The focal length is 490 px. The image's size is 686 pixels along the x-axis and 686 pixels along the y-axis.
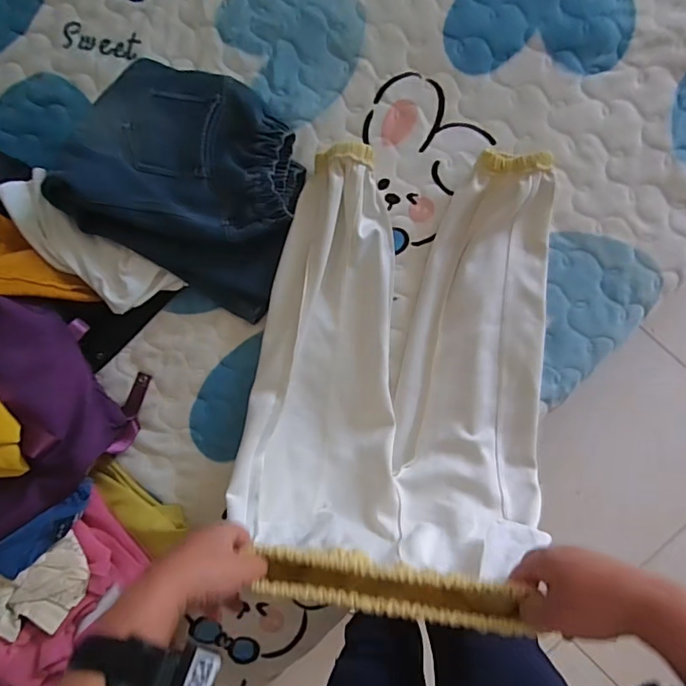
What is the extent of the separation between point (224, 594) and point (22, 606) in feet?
1.523

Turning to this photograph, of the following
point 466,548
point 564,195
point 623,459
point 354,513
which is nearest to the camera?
point 466,548

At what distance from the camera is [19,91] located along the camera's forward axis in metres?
0.816

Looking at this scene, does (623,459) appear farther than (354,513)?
Yes

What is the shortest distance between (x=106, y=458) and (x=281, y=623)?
1.231ft

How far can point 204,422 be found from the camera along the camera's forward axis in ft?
2.504

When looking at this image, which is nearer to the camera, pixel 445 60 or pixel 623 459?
pixel 445 60

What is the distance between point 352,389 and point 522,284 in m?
0.287

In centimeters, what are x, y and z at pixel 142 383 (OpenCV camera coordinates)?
(-32.7, 6.7, 77.8)

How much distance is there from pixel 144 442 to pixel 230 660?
14.05 inches

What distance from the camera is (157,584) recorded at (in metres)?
0.357

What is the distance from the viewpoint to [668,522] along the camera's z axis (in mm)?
1092

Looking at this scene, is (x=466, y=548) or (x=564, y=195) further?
(x=564, y=195)

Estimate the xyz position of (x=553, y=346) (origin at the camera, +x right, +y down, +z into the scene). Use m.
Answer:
(0.301, 0.008, 0.737)

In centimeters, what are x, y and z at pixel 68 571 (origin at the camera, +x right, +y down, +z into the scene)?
(-39.1, 32.5, 65.2)

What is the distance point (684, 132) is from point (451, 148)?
1.055 feet

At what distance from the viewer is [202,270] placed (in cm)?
76.0

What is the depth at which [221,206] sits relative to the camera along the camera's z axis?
0.730 meters

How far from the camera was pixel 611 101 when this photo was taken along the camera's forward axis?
0.772 m

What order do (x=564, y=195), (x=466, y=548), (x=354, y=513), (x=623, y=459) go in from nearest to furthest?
(x=466, y=548)
(x=354, y=513)
(x=564, y=195)
(x=623, y=459)

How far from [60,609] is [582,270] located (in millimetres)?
882

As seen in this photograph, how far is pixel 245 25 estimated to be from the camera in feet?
2.676

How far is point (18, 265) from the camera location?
0.670 metres
